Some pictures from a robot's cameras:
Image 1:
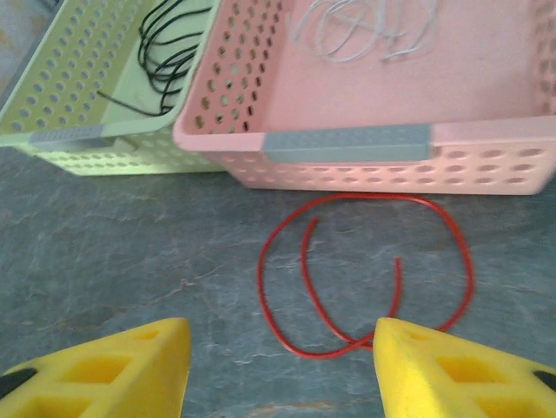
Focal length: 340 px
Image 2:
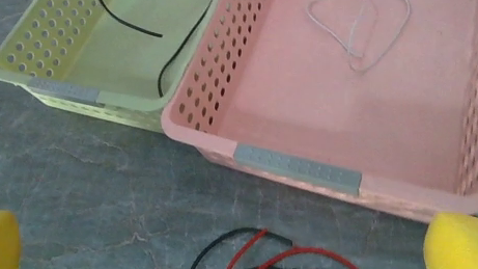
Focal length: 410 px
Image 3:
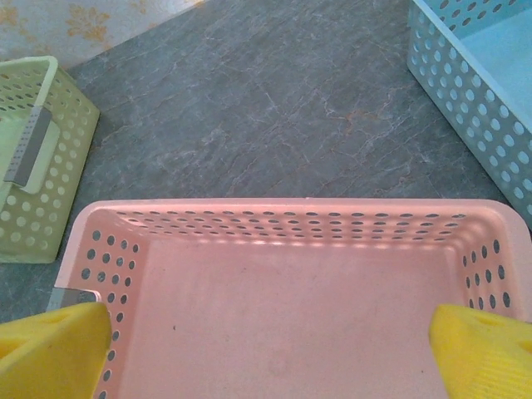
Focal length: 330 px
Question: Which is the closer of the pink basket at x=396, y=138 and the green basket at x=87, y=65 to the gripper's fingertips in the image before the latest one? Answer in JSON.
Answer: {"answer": "pink basket"}

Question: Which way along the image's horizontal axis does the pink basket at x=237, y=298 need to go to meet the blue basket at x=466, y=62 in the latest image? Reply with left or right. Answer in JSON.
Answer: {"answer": "right"}

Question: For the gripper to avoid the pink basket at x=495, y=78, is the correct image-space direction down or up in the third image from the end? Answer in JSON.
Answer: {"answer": "down"}

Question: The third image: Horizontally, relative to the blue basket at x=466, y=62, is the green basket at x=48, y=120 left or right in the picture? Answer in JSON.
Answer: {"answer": "left"}

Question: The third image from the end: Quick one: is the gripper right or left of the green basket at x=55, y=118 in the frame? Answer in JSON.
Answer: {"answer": "right"}

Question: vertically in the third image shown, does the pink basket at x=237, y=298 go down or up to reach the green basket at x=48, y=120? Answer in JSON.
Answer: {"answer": "up"}

